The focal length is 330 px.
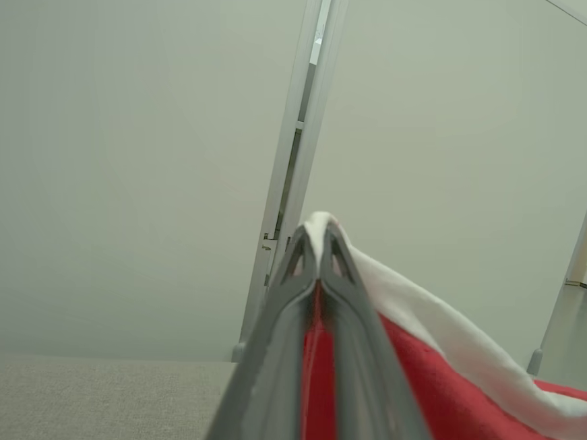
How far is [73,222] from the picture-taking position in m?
0.617

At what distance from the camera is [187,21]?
589 mm

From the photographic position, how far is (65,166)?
593 mm

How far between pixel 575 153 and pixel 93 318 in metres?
1.332

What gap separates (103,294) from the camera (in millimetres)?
657

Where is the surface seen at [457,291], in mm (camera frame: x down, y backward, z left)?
(201, -900, -460)

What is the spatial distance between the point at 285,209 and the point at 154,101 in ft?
1.084

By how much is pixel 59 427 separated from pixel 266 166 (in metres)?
0.519

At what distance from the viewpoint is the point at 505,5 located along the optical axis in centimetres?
76.0

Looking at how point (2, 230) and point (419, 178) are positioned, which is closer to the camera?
point (2, 230)

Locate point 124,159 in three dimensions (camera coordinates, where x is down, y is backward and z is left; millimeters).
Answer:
(-113, -617, 313)

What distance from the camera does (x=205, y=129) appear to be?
2.105 feet

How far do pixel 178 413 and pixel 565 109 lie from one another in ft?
3.822

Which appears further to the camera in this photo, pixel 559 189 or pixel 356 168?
pixel 559 189

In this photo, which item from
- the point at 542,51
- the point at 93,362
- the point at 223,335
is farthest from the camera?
the point at 542,51

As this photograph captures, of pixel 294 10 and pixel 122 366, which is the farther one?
pixel 294 10

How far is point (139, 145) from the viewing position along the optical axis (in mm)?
617

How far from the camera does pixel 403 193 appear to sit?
2.594ft

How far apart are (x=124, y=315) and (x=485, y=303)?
0.947m

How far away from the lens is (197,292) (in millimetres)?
707

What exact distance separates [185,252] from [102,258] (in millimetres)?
153

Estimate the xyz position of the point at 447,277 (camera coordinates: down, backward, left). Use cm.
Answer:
(15.7, -88.1, -42.4)

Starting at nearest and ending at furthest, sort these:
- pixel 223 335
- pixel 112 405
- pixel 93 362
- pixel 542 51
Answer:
pixel 112 405 → pixel 93 362 → pixel 223 335 → pixel 542 51
